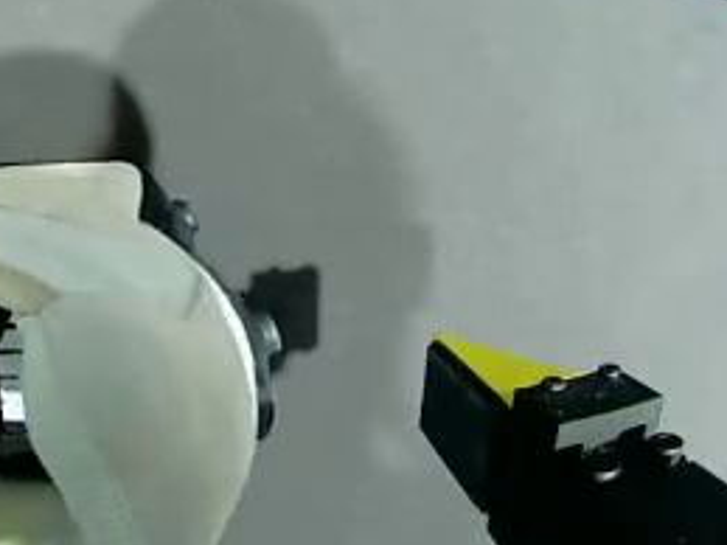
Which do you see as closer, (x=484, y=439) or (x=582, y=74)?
(x=484, y=439)

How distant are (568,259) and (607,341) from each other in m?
0.050

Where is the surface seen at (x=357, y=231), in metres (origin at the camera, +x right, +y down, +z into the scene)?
(-0.002, -0.013, 0.196)

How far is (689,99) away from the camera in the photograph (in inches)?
10.19

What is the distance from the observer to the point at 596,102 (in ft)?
0.758

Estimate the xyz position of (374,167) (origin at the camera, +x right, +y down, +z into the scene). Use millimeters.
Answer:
(4, -34, 194)

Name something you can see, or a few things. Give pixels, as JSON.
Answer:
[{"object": "shoe", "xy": [102, 417]}]

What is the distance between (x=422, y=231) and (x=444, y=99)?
0.046m

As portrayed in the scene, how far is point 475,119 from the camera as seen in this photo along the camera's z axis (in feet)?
0.680

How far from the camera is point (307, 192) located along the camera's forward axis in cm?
18.6

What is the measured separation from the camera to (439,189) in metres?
0.205

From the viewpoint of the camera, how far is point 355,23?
0.183m

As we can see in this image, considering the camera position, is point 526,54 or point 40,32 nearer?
point 40,32

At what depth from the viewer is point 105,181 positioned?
0.506 ft

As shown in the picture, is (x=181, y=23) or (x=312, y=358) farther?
(x=312, y=358)

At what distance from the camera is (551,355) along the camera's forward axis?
0.242 metres

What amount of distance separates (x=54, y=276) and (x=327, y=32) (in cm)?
13.3

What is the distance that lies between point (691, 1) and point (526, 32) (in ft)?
0.415
